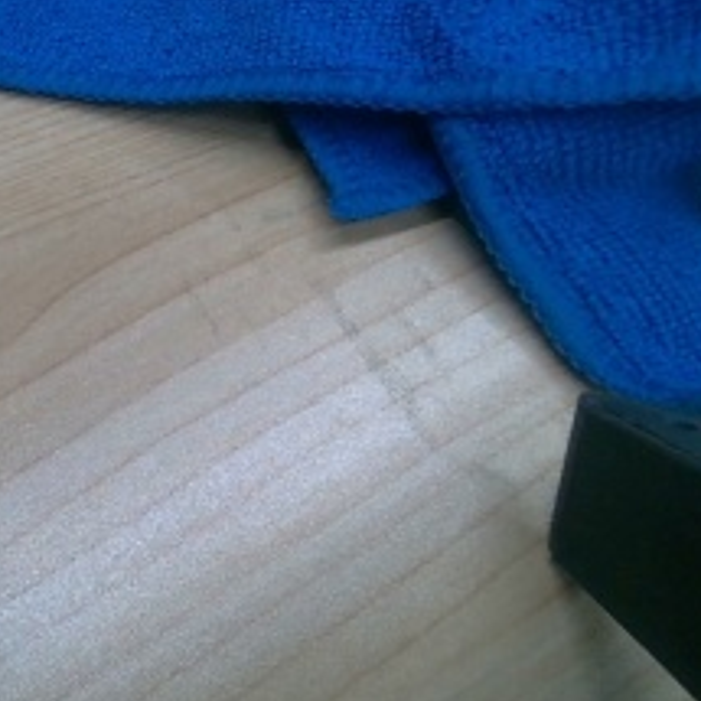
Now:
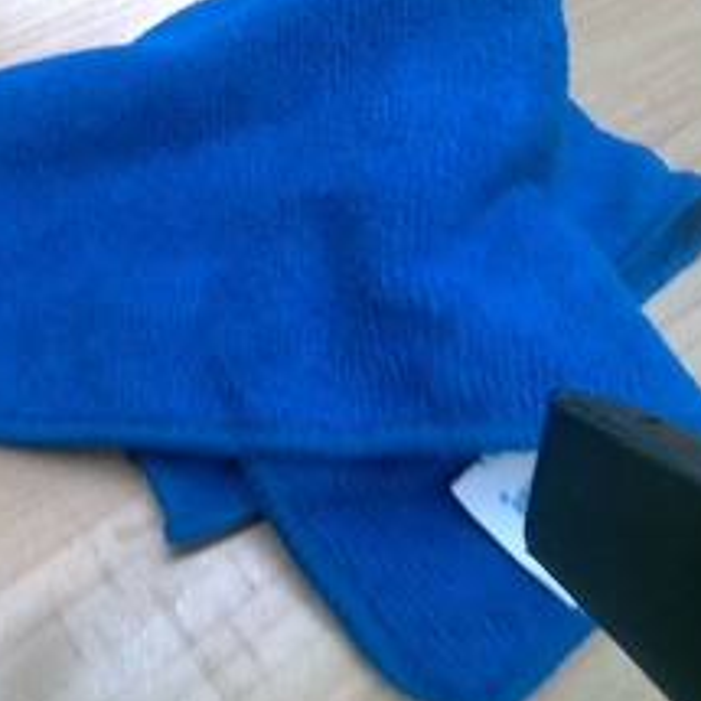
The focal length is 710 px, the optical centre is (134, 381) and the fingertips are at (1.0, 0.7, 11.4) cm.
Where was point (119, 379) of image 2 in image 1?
[288, 29]
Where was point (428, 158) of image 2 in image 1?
out of view
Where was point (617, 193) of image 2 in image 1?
out of view
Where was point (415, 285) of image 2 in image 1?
out of view
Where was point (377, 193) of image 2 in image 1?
out of view
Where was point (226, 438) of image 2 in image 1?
[425, 90]
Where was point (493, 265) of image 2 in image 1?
out of view
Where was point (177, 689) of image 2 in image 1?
[336, 376]
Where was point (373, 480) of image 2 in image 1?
[601, 158]
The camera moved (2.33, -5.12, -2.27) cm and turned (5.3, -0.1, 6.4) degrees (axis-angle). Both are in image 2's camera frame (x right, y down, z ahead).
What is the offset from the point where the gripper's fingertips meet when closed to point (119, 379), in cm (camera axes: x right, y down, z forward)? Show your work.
Same point in image 1: (288, 29)
Lens distortion: small
Corrected for the turn = (288, 29) rotated by (-5.3, 0.1, -6.4) degrees = (248, 93)
Disparity in y = 93 − 379 = -286 px
Pixels from centre = 93 − 381 = -288 px
Depth = (focal length × move down − pixels from centre × move ahead) / disparity = (710 × (-5.12) − (-288) × (-2.27)) / (-286) = (-3635.2 − 653.76) / (-286) = -4288.96 / (-286) = 15.0 cm
Right of the camera = (x − centre x) × depth / focal length = (119 − 134) × 15.0 / 710 = -0.3 cm
Down from the camera = (y − centre y) × depth / focal length = (379 − 381) × 15.0 / 710 = 0.0 cm
From the fingertips = (right, down, depth) − fingertips = (-0.3, 0.0, 15.0) − (1.0, 0.7, 11.4) = (-1.3, -0.7, 3.6) cm
If I closed now, would that point be between the fingertips? no
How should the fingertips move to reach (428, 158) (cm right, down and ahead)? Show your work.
Same point in image 1: out of view, so can't triangulate
Estimated depth ≈ 15.6 cm
Right of the camera = (x − centre x) × depth / focal length = (428 − 134) × 15.6 / 710 = 6.5 cm
Down from the camera = (y − centre y) × depth / focal length = (158 − 381) × 15.6 / 710 = -4.9 cm
From the fingertips = (right, down, depth) − fingertips = (6.5, -4.9, 15.6) − (1.0, 0.7, 11.4) = (5.5, -5.6, 4.2) cm
If I closed now, would that point be between the fingertips? no
